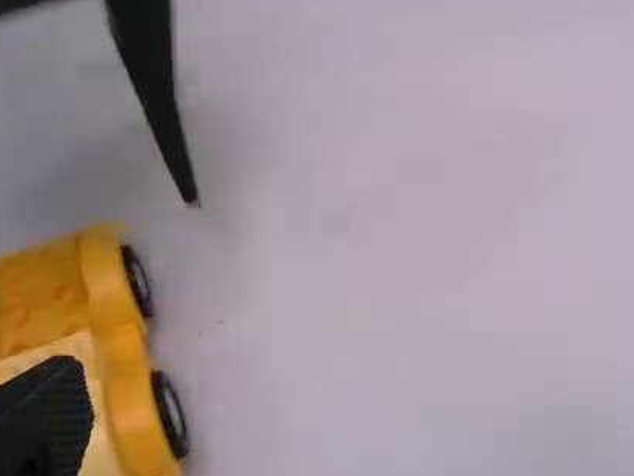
<question>quick check: the yellow car left or right of the tool tip</question>
<answer>Left.</answer>
<question>How far does the arm still need to advance before the fingertips are even with the yellow car, in metres?</question>
<answer>0.082m.</answer>
